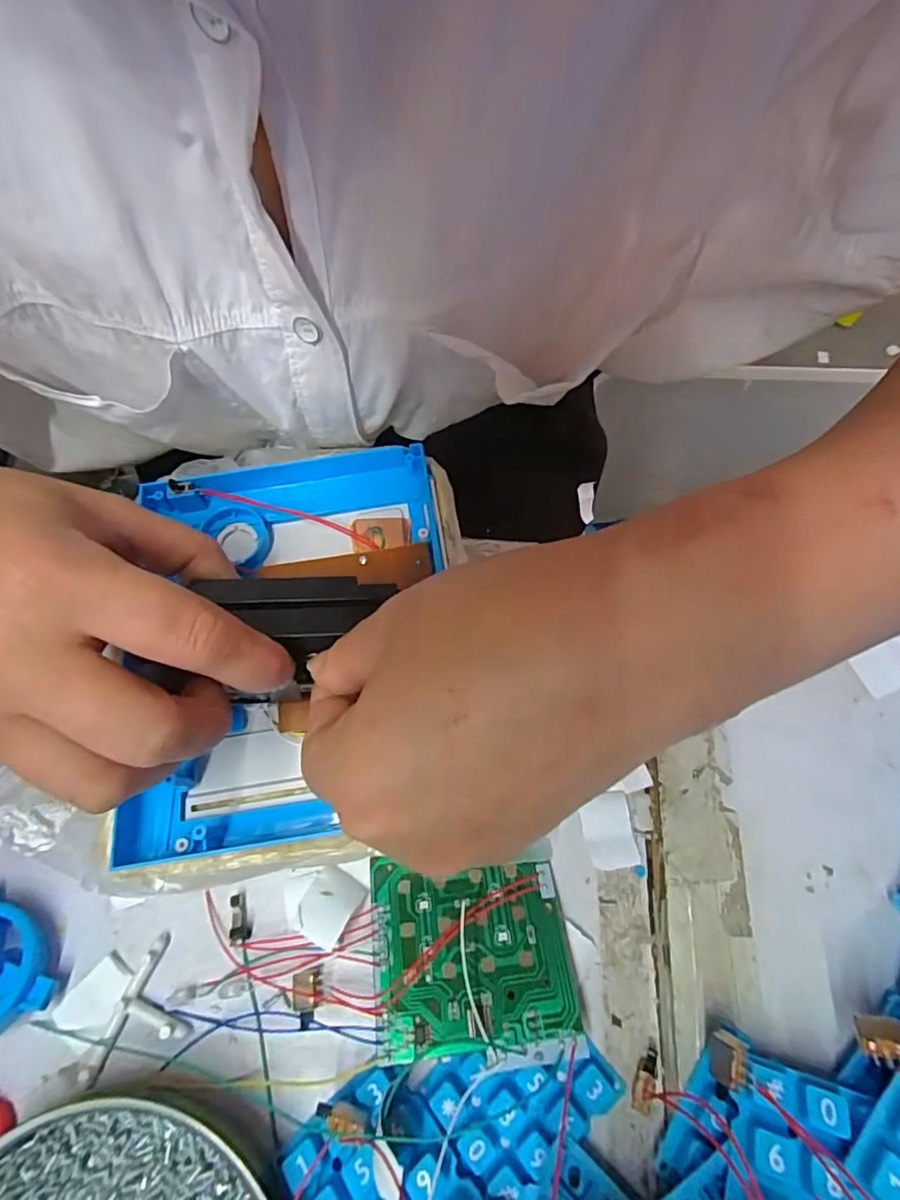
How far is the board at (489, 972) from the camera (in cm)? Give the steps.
Edges: (374, 958), (572, 958)
Physical size ≈ 7.5 cm
Size in pixels = 572 - 374 = 198 px
Focal length ≈ 560 px
Depth = focal length · physical size / size in pixels = 560 · 7.5 / 198 = 21.2 cm
